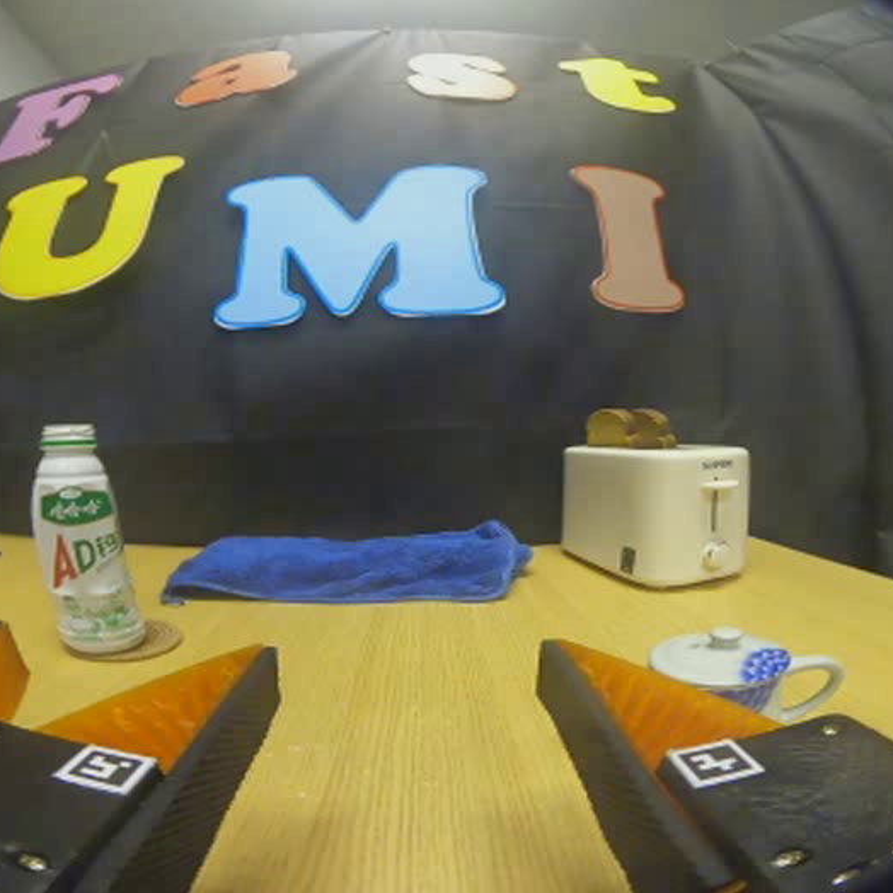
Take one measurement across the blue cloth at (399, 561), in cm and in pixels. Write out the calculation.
Real size ≈ 36.7 cm
Opposite edges: (180, 565), (528, 560)
Apparent size = sqrt((528 - 180)^2 + (565 - 560)^2) = 348 px
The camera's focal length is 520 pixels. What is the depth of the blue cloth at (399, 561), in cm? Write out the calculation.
Distance = focal length * real size / apparent size = 520 * 36.7 / 348 = 54.8 cm
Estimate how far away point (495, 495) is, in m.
0.680
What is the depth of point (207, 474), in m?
0.682
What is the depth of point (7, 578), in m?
0.478
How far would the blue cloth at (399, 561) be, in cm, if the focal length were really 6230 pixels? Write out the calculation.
Distance = focal length * real size / apparent size = 6230 * 36.7 / 348 = 657.0 cm
